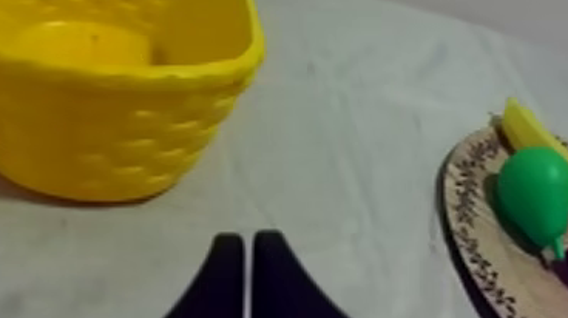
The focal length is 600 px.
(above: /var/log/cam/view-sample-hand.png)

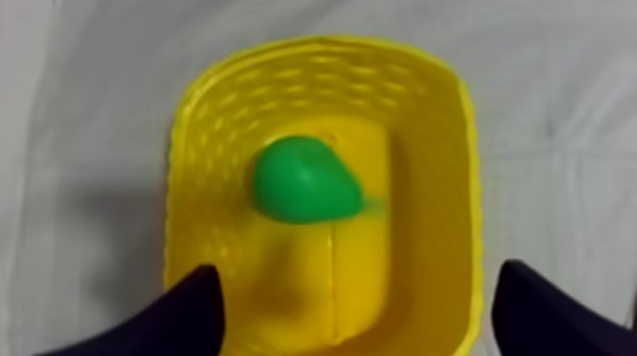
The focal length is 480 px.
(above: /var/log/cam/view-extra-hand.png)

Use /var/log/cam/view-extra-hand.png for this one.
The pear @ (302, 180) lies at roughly 0.326 meters from the camera.
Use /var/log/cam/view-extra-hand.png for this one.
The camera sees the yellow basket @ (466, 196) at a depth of 0.281 meters.
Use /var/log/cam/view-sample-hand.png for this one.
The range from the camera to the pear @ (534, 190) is 0.449 meters.
